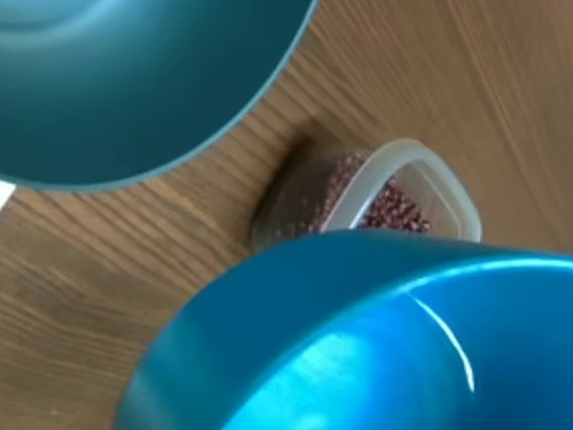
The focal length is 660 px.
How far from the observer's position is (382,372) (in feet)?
0.408

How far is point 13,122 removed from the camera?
0.642 feet

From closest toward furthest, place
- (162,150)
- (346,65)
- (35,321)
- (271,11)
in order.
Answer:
(162,150), (271,11), (35,321), (346,65)

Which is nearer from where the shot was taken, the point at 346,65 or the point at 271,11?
the point at 271,11

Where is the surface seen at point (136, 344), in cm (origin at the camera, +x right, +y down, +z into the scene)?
(-8.8, 7.6, 37.5)

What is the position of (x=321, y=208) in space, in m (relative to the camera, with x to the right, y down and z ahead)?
(0.018, -0.003, 0.374)

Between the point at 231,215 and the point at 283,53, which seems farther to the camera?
the point at 231,215

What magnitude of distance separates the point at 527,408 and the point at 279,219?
279 millimetres

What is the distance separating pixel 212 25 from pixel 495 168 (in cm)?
43.9

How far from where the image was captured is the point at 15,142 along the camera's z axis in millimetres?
186

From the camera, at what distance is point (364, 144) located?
468 millimetres

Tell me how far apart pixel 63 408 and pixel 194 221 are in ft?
0.429

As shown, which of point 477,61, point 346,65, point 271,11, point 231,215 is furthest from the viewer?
point 477,61

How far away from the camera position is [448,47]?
498 millimetres

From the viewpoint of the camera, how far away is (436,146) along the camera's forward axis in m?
0.538

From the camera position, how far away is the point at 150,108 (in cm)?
22.4

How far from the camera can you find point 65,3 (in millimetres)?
230

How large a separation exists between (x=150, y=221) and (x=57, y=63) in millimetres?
136

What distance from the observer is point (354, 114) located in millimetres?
446

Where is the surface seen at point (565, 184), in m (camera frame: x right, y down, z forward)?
(0.285, -0.030, 0.761)

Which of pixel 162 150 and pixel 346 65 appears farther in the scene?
pixel 346 65

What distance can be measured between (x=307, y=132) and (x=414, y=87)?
0.106 meters

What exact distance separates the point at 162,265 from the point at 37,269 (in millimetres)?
80
